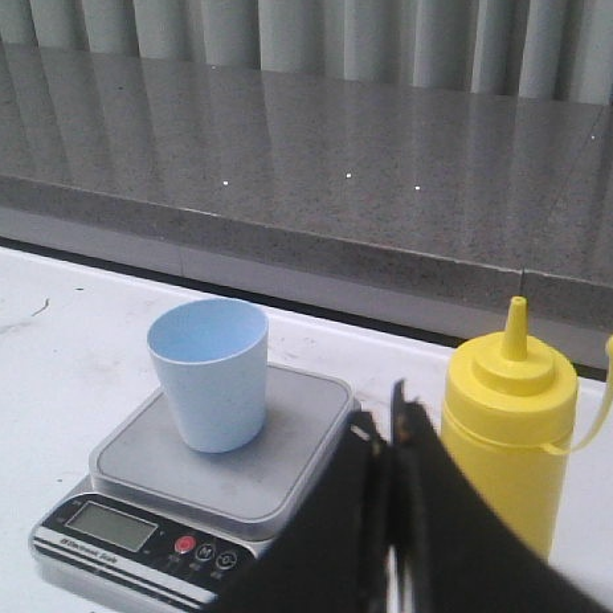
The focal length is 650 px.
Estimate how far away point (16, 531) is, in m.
0.42
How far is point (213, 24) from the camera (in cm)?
125.8
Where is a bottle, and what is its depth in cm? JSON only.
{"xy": [510, 393], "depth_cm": 29.2}
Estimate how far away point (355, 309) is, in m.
0.64
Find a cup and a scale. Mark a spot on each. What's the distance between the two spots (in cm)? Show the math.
Cup: at (208, 344), depth ≈ 43.4 cm
Scale: at (155, 532), depth ≈ 39.4 cm
Difference in the image plane ≈ 11.0 cm
Depth difference = 43.4 − 39.4 = 4.0 cm
Total distance = √(difference in the image plane² + depth difference²) = √(11.0² + 4.0²) = 11.7 cm
